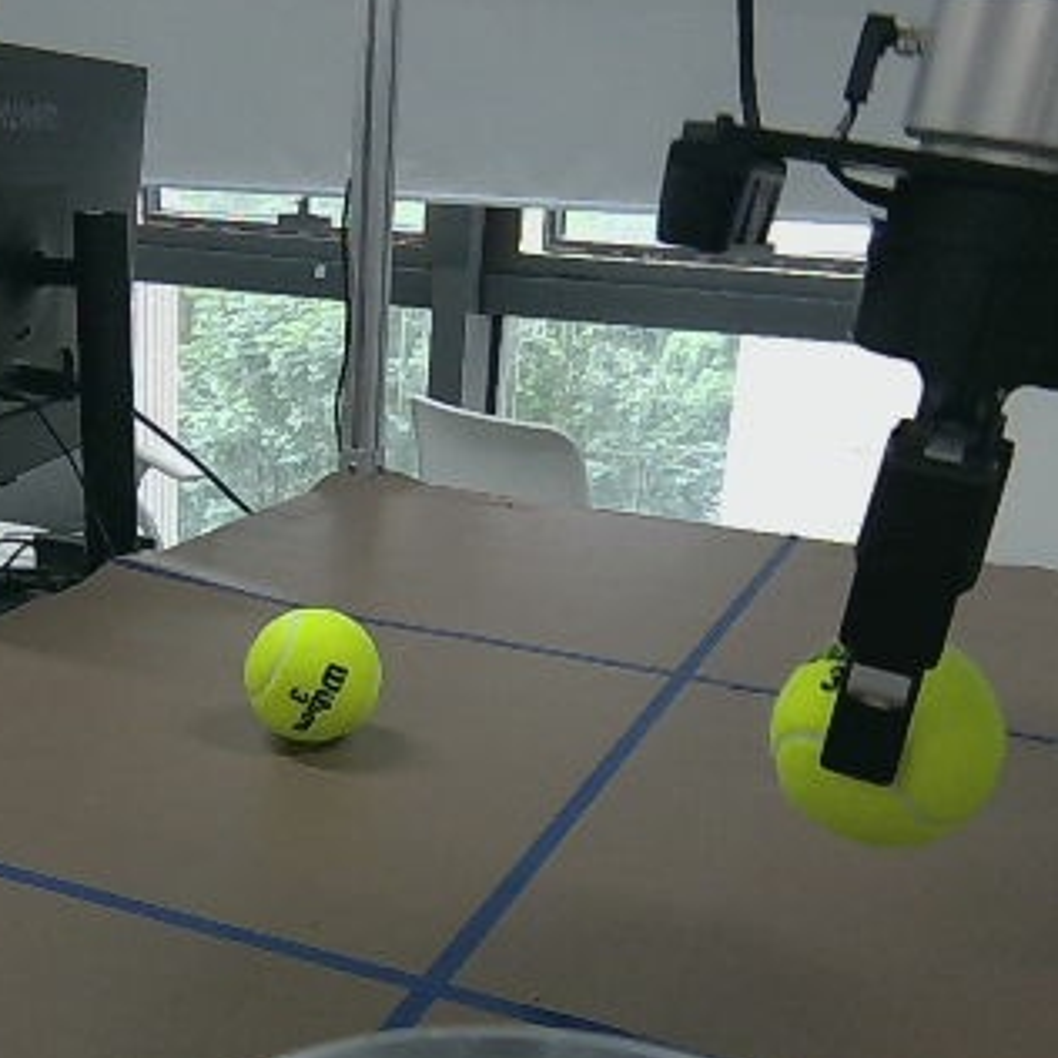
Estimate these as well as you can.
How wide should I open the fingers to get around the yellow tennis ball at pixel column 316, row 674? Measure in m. Probably around 0.066 m.
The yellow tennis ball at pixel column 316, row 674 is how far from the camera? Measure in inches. Estimated at 29.8 in.
